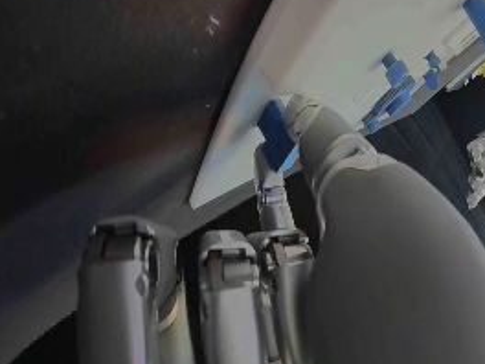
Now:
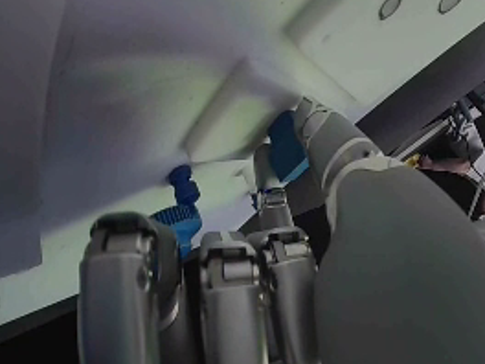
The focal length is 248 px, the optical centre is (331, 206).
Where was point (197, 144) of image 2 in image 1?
[452, 37]
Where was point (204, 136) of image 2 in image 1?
[456, 34]
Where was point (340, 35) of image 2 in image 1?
out of view
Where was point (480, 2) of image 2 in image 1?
out of view
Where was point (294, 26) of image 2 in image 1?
out of view
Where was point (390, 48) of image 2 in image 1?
out of view
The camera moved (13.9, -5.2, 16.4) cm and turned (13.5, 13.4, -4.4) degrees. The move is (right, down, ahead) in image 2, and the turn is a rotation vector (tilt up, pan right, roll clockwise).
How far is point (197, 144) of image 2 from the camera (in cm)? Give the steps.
Same point in image 1: (452, 37)
Lens distortion: too large to triangulate
Estimated depth ≈ 10.5 cm
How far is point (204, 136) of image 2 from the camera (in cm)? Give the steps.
Same point in image 1: (456, 34)
Lens distortion: too large to triangulate
Estimated depth ≈ 10.4 cm
